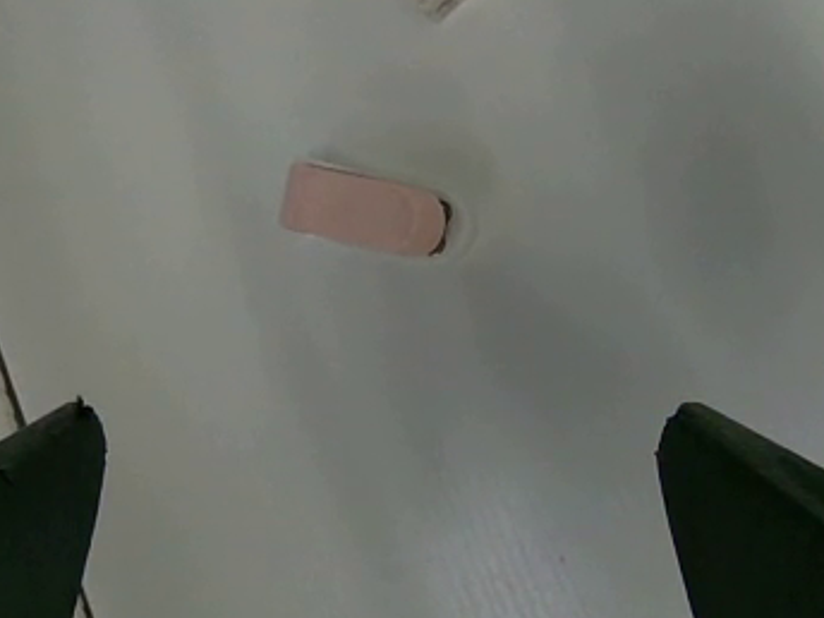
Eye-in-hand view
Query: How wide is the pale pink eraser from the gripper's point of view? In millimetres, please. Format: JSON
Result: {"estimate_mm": 21}
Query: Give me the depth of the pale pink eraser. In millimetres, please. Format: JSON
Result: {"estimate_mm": 309}
